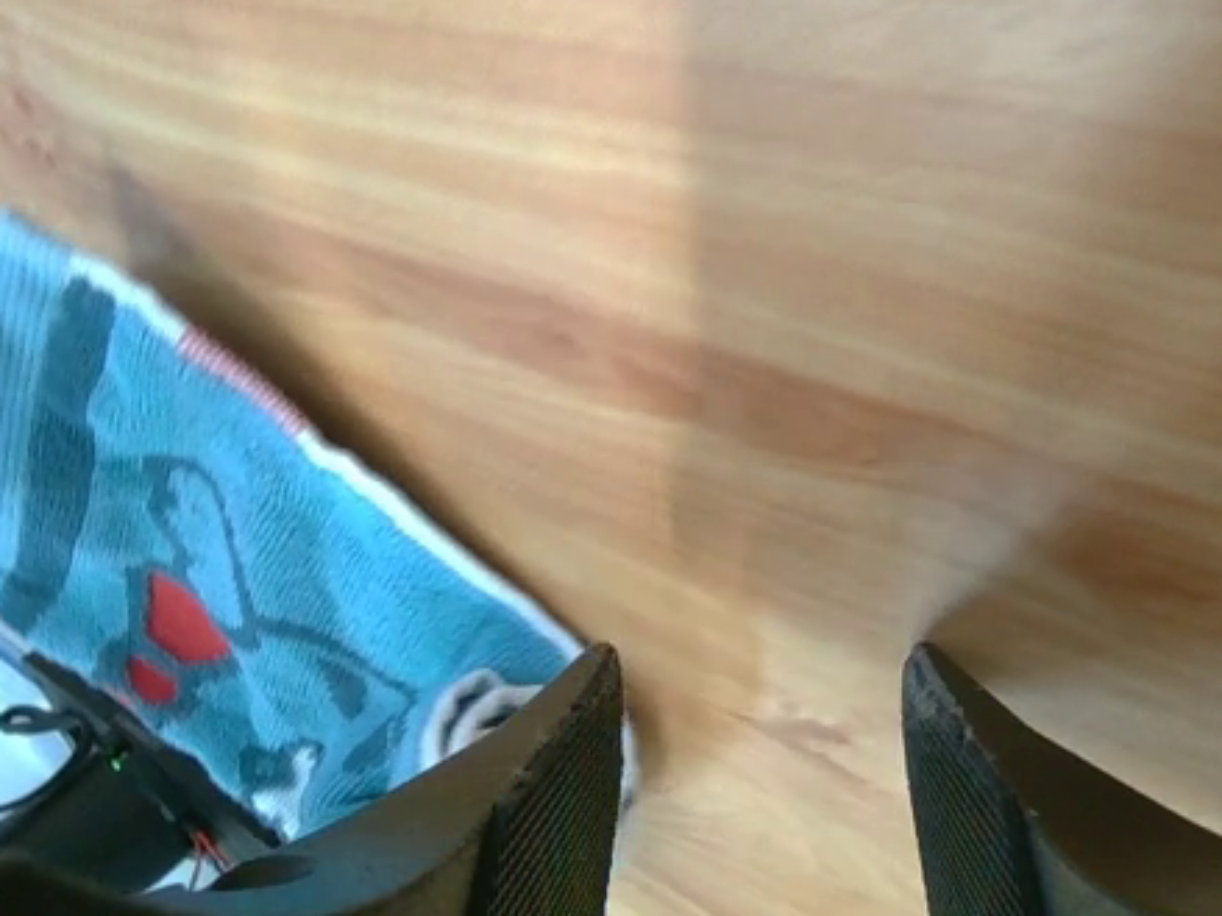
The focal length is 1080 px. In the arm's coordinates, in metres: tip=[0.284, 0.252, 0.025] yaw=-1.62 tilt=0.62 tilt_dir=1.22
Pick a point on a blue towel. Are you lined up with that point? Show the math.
Blue towel: pixel (160, 524)
Where the gripper would land if lowered straight down: (812, 620)
Offset right in the picture ≈ -0.161 m
Offset up in the picture ≈ -0.043 m, after correcting for the viewing angle (in raw pixels, the point is above the landing spot)
Picture right, in the arm's axes = (cos(yaw), sin(yaw)) = (cos(-1.62), sin(-1.62)) = (-0.049, -0.999)
Picture up, in the arm's axes = (-sin(yaw), cos(yaw)) = (0.999, -0.049)
Move = offset right × picture right + offset up × picture up = -0.161 × (-0.049, -0.999) + (-0.043) × (0.999, -0.049) = (-0.035, 0.163) m
Target = tip + move = (0.284, 0.252) + (-0.035, 0.163) = (0.249, 0.415) m
Length of the move = √((-0.035)² + 0.163²) = 0.167 m
Lined up (within 0.02 m)? 0.167 ≥ 0.02, so no
